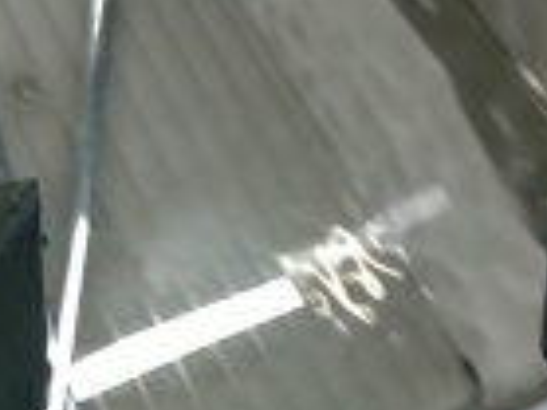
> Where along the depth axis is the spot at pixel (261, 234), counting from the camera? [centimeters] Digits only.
22.6
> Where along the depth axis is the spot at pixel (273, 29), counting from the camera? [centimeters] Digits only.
25.4
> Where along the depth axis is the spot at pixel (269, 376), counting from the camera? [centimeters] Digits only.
20.9
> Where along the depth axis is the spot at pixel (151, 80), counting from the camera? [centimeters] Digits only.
23.9
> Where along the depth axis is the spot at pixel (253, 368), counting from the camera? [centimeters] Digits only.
20.9
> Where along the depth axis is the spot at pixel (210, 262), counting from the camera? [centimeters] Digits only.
21.8
